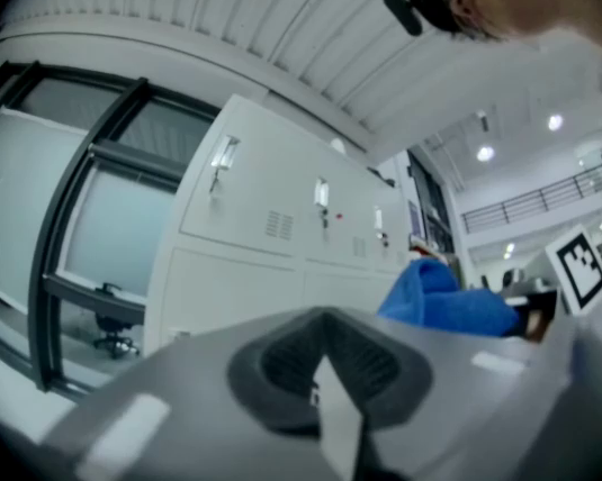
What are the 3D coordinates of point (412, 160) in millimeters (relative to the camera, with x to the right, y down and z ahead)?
(2912, -2102, 3590)

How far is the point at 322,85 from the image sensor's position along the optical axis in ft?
3.639

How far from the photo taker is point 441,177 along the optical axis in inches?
162.79

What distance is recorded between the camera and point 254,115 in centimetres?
43.1

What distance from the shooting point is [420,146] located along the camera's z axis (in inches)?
130.65

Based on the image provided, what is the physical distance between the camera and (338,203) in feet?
1.752

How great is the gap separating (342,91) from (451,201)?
5695 mm

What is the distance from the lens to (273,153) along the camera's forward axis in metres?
0.444

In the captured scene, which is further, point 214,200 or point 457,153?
point 457,153

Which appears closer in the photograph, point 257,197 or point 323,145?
point 257,197

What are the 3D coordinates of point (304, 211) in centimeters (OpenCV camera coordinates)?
(0.9, -7.8, 45.9)

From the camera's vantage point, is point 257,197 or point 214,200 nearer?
point 214,200

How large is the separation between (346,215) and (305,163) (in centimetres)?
21.4

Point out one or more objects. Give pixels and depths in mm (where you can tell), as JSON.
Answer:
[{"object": "lockers", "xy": [253, 239], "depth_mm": 375}, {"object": "cloth", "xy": [445, 297]}]

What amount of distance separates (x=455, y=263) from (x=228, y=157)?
2.124 meters

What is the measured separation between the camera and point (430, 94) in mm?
881

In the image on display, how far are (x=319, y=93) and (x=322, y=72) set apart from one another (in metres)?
0.200

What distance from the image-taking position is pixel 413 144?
1250 millimetres
